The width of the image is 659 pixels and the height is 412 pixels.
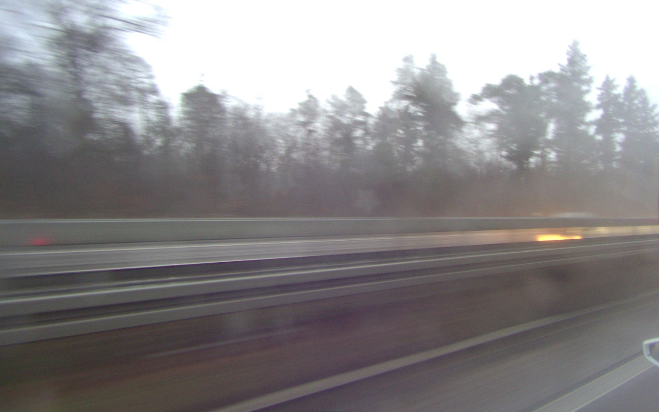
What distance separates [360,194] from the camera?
33114 millimetres

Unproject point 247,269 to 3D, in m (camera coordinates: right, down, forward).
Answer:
(-0.90, 0.62, 3.63)

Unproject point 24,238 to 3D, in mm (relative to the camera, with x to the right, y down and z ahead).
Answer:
(-2294, 211, 2518)

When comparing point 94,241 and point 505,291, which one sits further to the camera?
point 505,291

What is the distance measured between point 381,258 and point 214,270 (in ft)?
7.07

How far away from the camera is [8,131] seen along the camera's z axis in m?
20.2

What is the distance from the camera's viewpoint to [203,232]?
317 cm

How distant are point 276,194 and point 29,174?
28989 mm

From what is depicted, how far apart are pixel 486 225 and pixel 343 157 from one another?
89.9ft

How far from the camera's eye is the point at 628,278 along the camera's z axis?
19.1 ft

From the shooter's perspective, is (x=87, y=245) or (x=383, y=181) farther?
(x=383, y=181)

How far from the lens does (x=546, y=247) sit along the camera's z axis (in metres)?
5.99

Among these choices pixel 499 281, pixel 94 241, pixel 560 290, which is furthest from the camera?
pixel 499 281

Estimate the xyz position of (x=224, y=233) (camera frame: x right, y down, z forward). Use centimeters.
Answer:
(-103, 23, 324)

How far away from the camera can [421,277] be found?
441cm

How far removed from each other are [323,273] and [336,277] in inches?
7.0

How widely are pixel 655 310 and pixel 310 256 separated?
18.4 feet

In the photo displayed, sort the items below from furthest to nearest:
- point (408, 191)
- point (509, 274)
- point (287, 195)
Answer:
point (408, 191) > point (287, 195) > point (509, 274)

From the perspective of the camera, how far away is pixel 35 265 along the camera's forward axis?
2611 mm

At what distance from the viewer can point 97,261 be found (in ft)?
9.61

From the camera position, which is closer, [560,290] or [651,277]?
[560,290]

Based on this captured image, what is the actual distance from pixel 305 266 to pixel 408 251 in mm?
2200

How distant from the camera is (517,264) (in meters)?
5.45
